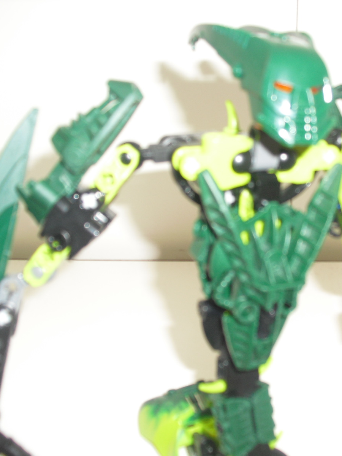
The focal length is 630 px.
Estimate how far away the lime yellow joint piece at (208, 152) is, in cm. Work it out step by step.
Edge pixels: (173, 167), (234, 108)
Real span ≈ 4.0 cm
Apparent span = √((234 - 173)² + (167 - 108)²) = 85 px
Distance = focal length × real span / apparent span = 630 × 4.0 / 85 = 29.6 cm
